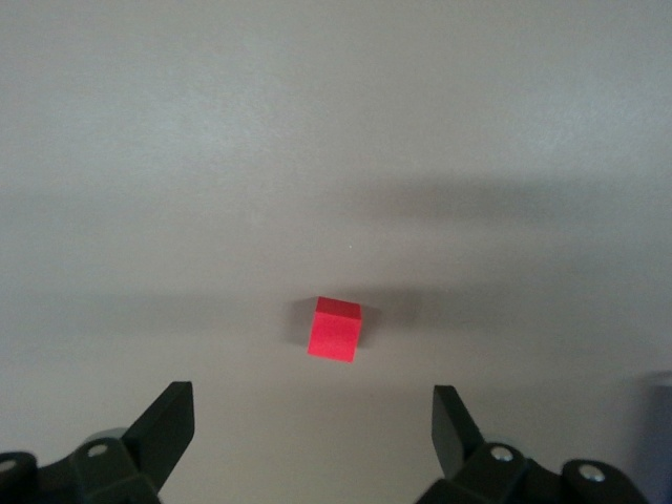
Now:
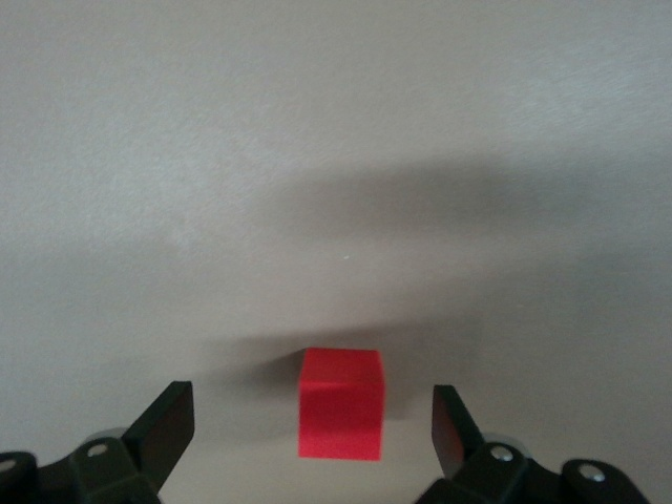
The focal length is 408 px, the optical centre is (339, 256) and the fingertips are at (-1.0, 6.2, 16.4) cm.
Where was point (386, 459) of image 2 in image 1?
[356, 362]
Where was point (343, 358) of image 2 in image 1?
[340, 304]
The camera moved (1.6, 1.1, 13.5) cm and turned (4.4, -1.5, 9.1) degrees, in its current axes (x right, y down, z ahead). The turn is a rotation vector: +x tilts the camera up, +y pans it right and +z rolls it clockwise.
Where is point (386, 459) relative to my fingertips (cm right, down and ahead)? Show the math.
In image 1: (356, 362)
Lens distortion: small
With the camera's turn undone = (356, 362) rotated by (-4.4, 1.5, -9.1) degrees = (387, 391)
Disparity in y = 391 − 459 = -68 px
Pixels from centre = 391 − 256 = 135 px
Depth = (focal length × move down − pixels from centre × move ahead) / disparity = (408 × 1.1 − 135 × 13.5) / (-68) = (448.8 − 1822.5) / (-68) = -1373.7 / (-68) = 20.2 cm
Right of the camera = (x − centre x) × depth / focal length = (386 − 339) × 20.2 / 408 = 2.3 cm
Down from the camera = (y − centre y) × depth / focal length = (459 − 256) × 20.2 / 408 = 10.1 cm
From the fingertips = (right, down, depth) − fingertips = (2.3, 10.1, 20.2) − (-1.0, 6.2, 16.4) = (3.3, 3.9, 3.8) cm
If I closed now, would that point be between the fingertips? no
